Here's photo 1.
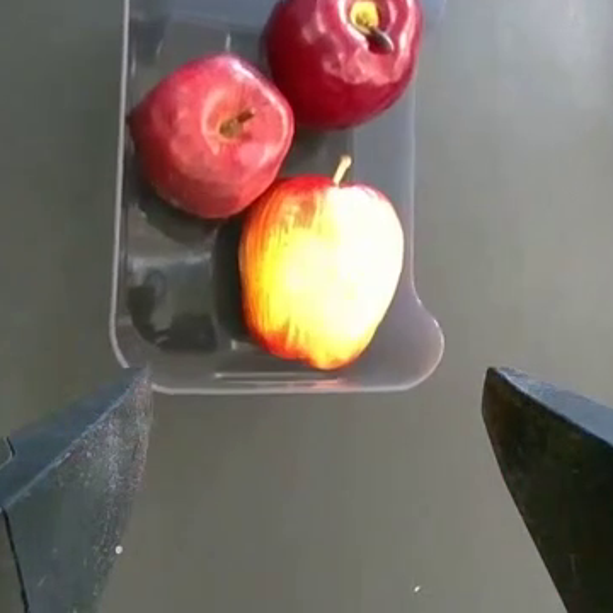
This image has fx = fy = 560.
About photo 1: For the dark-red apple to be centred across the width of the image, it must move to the right.
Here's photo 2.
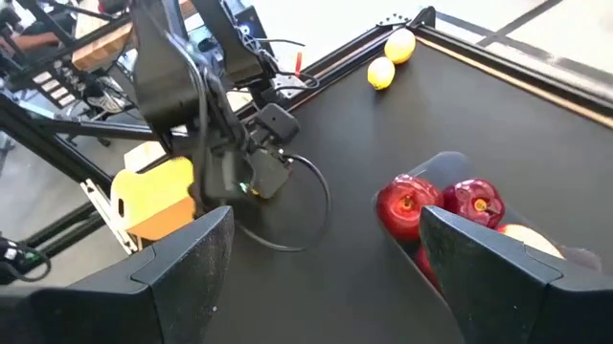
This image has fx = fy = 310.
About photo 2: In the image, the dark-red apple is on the right.
